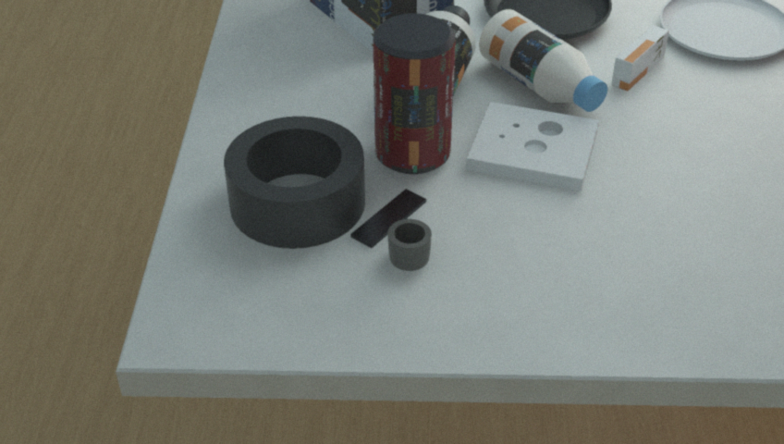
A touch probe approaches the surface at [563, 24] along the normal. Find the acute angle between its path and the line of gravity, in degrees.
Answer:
0°.
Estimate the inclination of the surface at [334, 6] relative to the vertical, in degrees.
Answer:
0°.
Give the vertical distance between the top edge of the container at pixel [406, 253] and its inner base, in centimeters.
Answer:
2.3 cm.
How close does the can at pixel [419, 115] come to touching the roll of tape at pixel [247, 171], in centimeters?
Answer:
2.8 cm.
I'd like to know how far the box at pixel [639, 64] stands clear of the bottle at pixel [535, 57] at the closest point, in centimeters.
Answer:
3.0 cm.
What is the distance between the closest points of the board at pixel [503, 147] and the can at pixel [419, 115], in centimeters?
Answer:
1.7 cm.
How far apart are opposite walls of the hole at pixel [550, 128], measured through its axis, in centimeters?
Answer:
2.2 cm.
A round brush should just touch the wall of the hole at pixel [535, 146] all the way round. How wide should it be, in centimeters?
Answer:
1.9 cm.
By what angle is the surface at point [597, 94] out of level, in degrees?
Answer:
90°.
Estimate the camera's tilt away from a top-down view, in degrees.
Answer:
49°.
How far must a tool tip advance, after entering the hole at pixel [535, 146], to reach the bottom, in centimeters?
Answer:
0.5 cm.
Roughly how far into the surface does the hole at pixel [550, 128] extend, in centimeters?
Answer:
1.0 cm.
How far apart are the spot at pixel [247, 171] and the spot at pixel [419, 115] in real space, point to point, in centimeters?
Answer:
14.6 cm.
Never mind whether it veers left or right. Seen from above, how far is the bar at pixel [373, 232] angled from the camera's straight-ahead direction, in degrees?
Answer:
38°.
